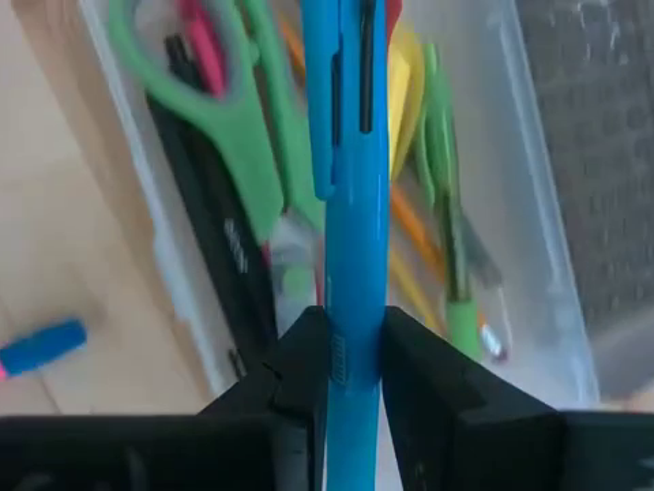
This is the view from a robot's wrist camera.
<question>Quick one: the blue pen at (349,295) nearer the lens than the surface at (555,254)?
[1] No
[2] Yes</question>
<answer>2</answer>
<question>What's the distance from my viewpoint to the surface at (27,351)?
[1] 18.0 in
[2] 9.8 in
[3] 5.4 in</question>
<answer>3</answer>
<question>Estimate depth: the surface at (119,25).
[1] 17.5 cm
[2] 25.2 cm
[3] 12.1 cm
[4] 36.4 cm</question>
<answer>3</answer>
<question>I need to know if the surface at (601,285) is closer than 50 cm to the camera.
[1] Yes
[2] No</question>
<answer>1</answer>
